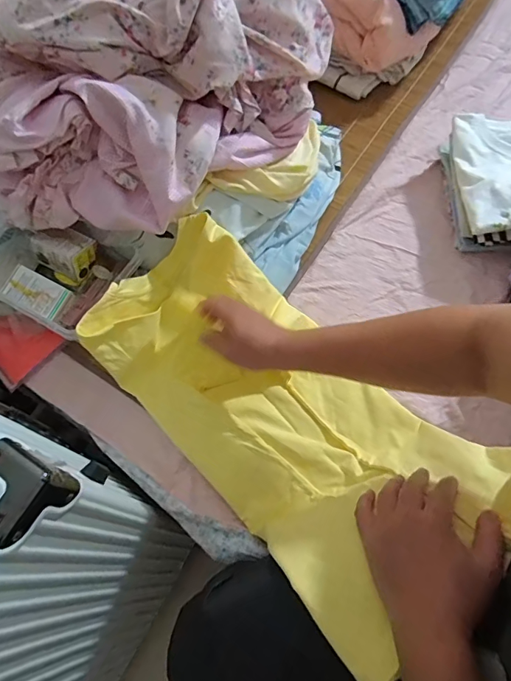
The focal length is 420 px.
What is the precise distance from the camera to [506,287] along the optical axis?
2.070 feet

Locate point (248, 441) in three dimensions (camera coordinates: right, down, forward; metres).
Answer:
(-0.010, 0.128, 0.557)

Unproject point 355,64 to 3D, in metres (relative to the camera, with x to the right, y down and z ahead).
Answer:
(0.194, -0.537, 0.786)

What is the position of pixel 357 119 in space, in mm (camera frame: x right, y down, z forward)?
(197, -431, 793)

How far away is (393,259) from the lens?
67.6 cm

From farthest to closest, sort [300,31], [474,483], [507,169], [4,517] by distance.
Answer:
[507,169], [300,31], [474,483], [4,517]

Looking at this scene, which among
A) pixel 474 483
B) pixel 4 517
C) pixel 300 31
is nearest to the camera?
pixel 4 517

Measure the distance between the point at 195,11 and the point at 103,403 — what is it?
503 millimetres

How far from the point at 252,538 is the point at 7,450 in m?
0.310

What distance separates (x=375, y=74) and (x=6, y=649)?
1.016 m

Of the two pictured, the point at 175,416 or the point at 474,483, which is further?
the point at 175,416

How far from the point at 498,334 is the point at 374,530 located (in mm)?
197

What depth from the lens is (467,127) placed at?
2.178 feet

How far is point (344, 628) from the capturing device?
36.8cm

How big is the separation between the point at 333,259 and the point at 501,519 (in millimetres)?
422

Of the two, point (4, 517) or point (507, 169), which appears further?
point (507, 169)

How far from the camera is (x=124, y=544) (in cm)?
51.2

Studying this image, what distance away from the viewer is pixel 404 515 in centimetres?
37.5

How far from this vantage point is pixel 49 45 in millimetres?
464

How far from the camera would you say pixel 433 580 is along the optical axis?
339mm

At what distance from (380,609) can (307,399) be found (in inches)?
10.19

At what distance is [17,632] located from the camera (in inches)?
14.85

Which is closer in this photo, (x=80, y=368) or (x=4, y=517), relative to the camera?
(x=4, y=517)
